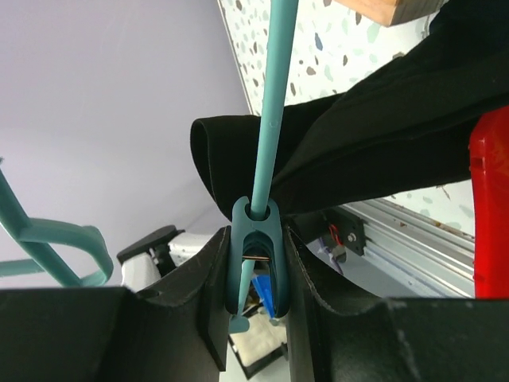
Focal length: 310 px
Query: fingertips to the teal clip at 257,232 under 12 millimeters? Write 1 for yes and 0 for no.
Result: 0
